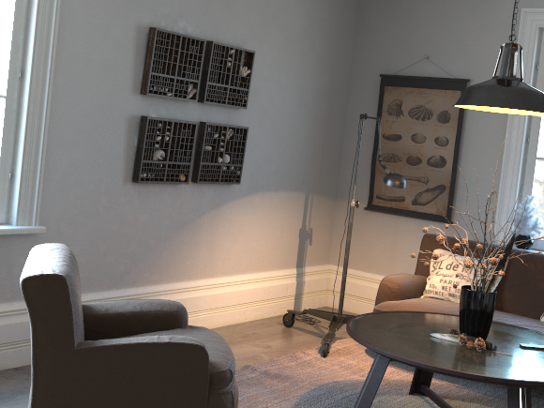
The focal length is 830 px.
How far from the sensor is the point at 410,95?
668 cm

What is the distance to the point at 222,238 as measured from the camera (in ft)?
19.6

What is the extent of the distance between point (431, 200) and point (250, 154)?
155 cm

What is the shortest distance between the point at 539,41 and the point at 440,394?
284 cm

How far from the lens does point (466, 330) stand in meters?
4.19

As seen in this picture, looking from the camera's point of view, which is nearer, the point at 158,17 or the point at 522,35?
the point at 158,17

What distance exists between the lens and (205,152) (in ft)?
18.3

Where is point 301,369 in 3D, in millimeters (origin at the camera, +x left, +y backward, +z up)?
(-179, -5091, -1000)

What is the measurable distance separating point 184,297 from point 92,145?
1.34 meters

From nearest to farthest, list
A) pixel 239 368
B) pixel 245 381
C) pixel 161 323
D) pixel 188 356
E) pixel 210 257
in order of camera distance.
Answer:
pixel 188 356
pixel 161 323
pixel 245 381
pixel 239 368
pixel 210 257

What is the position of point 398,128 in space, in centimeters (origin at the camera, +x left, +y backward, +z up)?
(-103, -675, 61)

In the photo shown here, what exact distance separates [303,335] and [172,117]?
1.87 meters

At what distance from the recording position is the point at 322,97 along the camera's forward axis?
6.74 m

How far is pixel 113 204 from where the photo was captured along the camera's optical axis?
5.05 m

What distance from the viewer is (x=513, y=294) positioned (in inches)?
219

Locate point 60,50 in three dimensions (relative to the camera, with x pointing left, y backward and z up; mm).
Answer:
(1166, -4571, 849)

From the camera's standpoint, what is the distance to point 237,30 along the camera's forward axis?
577cm

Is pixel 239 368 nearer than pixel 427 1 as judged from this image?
Yes

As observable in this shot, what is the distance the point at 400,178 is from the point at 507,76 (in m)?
1.25

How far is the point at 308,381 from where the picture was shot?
15.7 ft

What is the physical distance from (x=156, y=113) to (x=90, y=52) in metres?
0.66

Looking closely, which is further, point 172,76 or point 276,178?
point 276,178

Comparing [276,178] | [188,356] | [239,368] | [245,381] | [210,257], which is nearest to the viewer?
[188,356]
